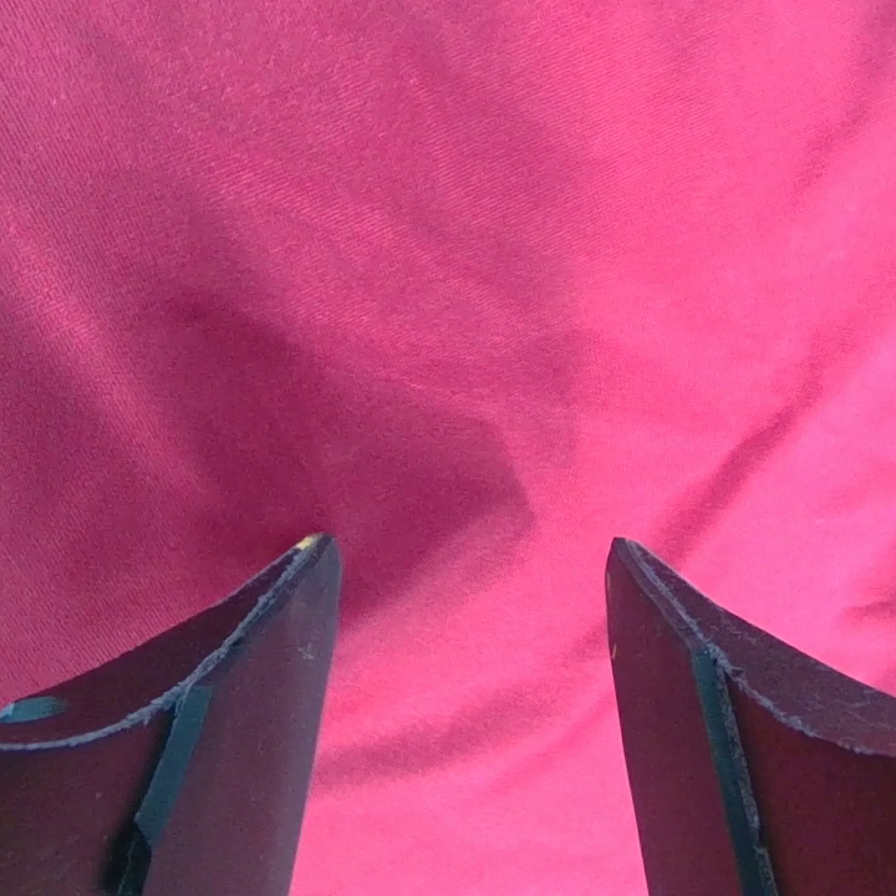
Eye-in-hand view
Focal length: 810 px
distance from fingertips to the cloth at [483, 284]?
51mm
